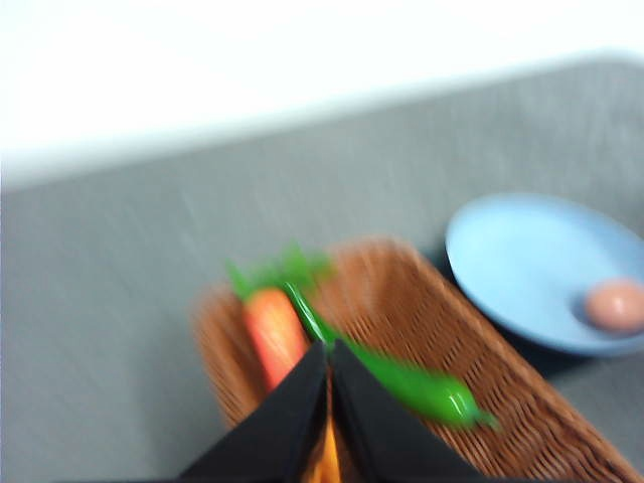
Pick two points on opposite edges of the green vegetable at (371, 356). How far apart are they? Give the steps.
Physical size ≈ 16.0 cm
Edge pixels: (298, 314), (486, 424)
Apparent size = √((486 - 298)² + (424 - 314)²) = 218 px
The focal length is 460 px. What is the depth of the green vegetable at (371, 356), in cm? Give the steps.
Depth = focal length · physical size / apparent size = 460 · 16.0 / 218 = 33.8 cm
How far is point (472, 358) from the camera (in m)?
0.350
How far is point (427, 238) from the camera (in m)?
0.551
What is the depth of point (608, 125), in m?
0.791
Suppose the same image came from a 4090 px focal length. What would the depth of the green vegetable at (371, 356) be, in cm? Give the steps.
Depth = focal length · physical size / apparent size = 4090 · 16.0 / 218 = 300.2 cm
